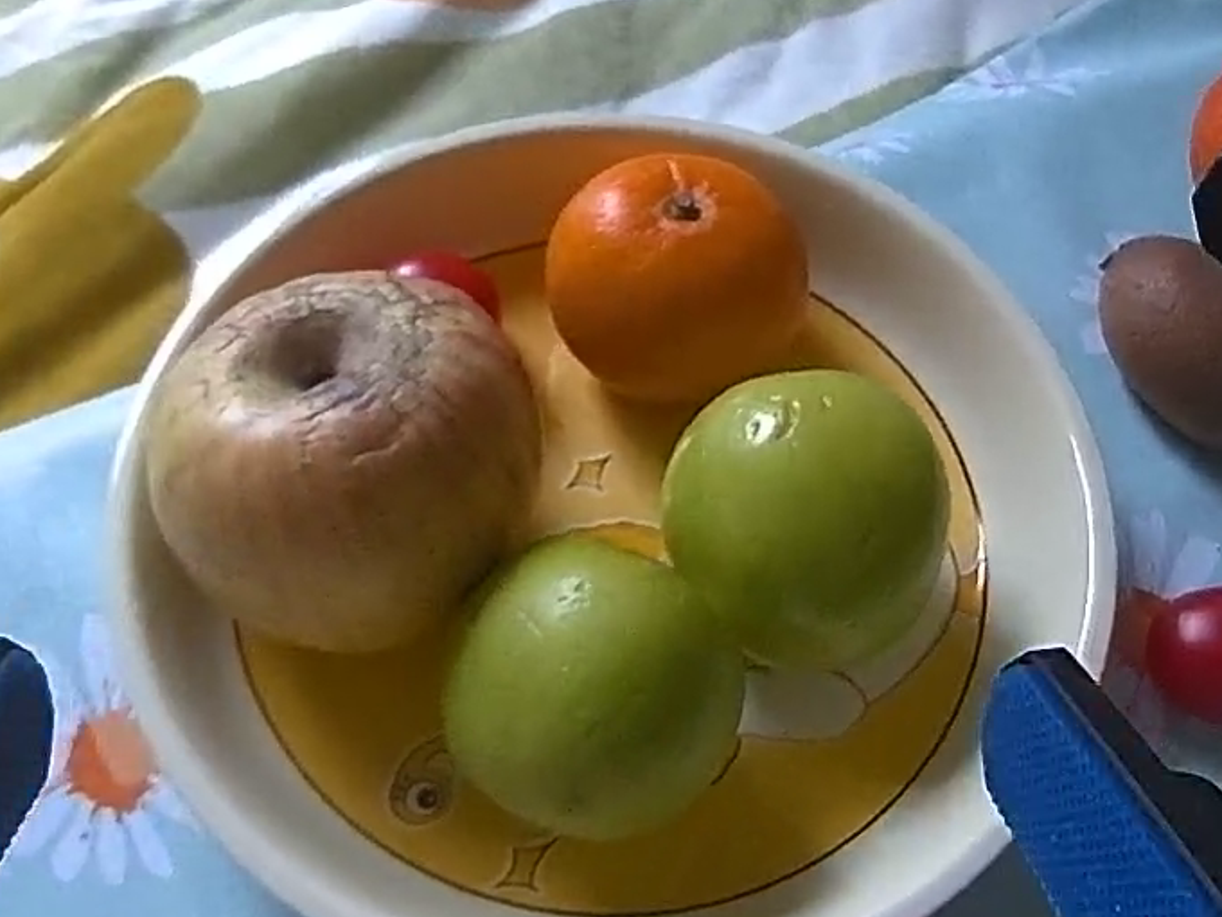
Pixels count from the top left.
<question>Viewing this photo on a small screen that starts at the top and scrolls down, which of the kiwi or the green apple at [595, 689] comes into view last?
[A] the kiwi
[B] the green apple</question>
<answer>B</answer>
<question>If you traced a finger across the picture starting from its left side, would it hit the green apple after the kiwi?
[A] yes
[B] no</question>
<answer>B</answer>
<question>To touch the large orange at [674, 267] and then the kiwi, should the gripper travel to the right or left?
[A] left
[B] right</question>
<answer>B</answer>
